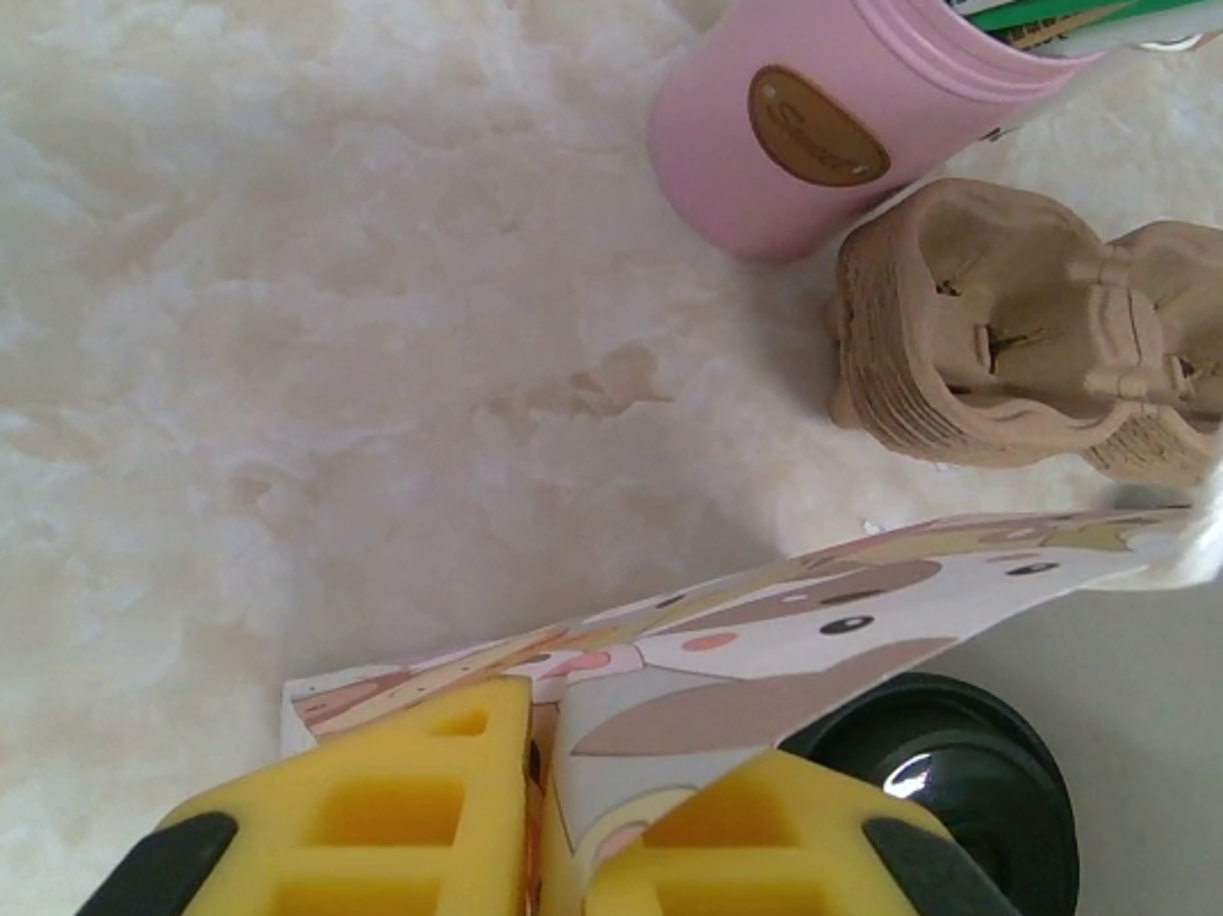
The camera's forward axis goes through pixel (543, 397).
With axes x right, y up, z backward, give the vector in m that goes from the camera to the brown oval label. (0.096, 0.094, -0.312)
